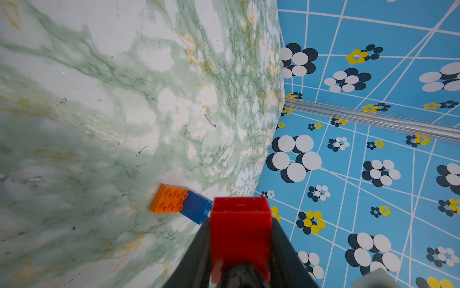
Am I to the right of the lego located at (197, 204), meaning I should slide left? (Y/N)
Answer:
Y.
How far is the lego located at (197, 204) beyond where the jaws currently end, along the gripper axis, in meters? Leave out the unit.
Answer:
0.107
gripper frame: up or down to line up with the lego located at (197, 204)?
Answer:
down
